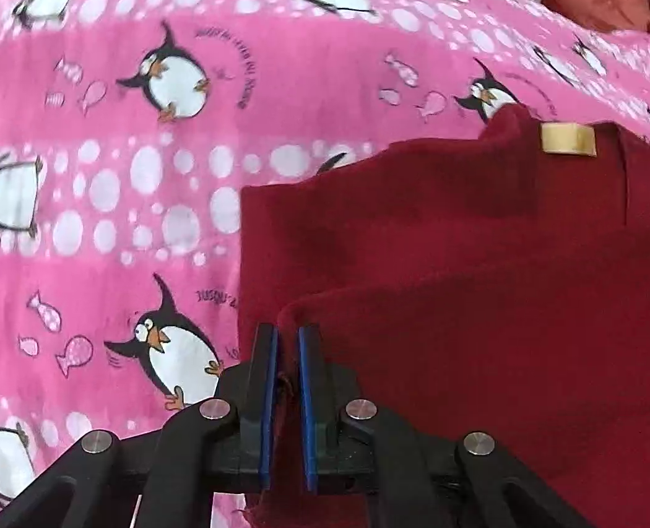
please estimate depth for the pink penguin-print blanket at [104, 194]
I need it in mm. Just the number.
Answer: 164
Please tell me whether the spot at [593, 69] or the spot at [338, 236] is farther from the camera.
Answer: spot at [593, 69]
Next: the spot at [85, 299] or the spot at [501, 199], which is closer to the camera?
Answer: spot at [85, 299]
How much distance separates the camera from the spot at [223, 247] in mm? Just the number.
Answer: 176
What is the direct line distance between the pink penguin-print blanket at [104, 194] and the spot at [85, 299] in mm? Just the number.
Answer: 54
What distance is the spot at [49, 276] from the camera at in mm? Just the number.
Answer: 149
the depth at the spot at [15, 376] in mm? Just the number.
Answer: 130
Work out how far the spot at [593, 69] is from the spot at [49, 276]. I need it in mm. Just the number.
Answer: 479
